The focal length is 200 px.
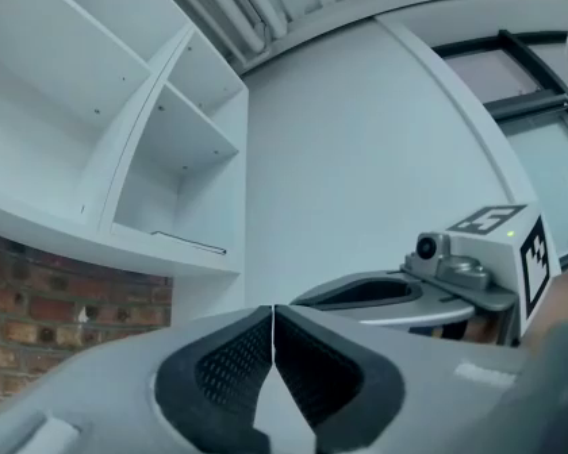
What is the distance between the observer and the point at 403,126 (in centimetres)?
69.1

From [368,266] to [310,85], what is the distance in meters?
0.988

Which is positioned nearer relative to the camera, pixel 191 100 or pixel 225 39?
pixel 191 100

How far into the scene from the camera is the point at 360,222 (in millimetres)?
685

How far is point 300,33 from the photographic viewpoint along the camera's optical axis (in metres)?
1.018

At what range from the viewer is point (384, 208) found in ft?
2.156

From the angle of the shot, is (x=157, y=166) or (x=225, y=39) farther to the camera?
(x=225, y=39)

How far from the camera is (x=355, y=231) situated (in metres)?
0.685

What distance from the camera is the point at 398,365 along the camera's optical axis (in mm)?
53

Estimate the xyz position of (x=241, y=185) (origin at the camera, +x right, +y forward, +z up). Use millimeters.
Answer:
(-109, 506, 105)

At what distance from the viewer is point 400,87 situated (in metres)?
0.733

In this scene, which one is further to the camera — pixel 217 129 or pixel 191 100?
pixel 191 100

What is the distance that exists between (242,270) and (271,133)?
2.668ft

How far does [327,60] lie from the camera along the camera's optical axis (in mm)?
983

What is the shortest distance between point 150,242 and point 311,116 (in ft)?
3.018

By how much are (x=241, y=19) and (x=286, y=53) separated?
0.517m

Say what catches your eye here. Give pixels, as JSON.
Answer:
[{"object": "book", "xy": [188, 242]}]

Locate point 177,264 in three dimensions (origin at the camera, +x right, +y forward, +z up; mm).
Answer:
(-173, 311, -63)
